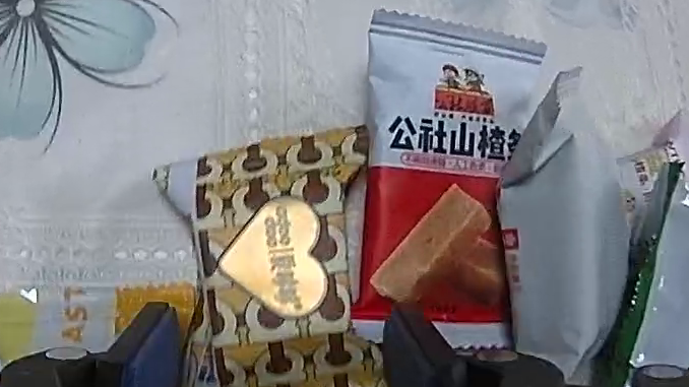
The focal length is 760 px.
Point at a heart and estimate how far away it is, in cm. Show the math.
Position in the image: (277, 264)
Endpoints: (245, 224), (328, 288)
Size in pixels = sqrt((328 - 245)^2 + (288 - 224)^2) = 105 px
Physical size ≈ 2.4 cm
Depth = focal length * physical size / size in pixels = 760 * 2.4 / 105 = 17.4 cm
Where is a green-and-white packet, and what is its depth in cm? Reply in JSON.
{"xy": [673, 283], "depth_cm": 15.7}
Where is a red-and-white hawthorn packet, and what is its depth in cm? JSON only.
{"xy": [431, 174], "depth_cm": 18.1}
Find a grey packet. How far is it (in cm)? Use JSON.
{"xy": [563, 234], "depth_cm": 16.1}
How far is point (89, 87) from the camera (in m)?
0.195
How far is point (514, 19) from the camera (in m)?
0.205
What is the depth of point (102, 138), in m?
0.192
